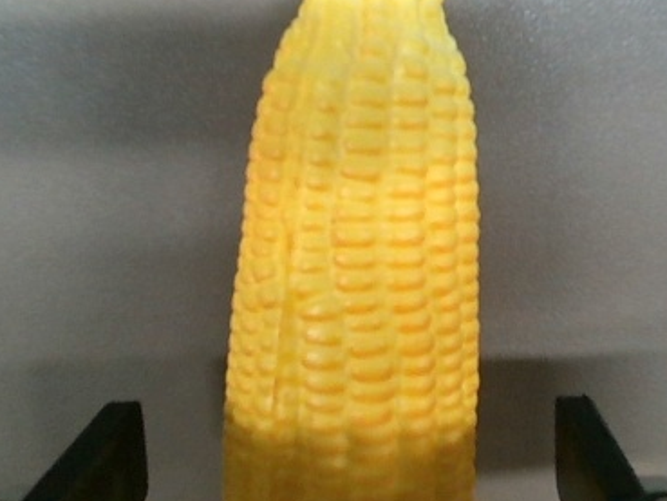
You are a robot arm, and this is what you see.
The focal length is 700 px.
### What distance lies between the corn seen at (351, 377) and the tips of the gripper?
~5.0 cm

